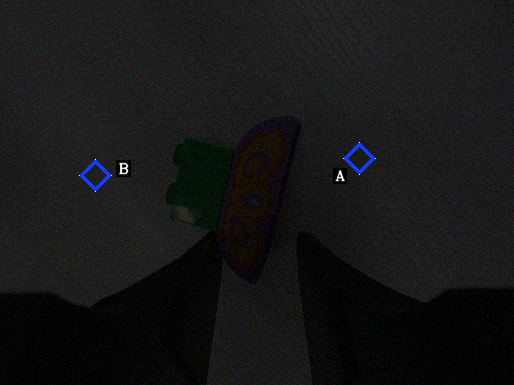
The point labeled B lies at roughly 6.6 in from the camera.
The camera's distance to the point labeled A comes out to 5.6 in.
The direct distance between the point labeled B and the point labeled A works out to 4.9 in.
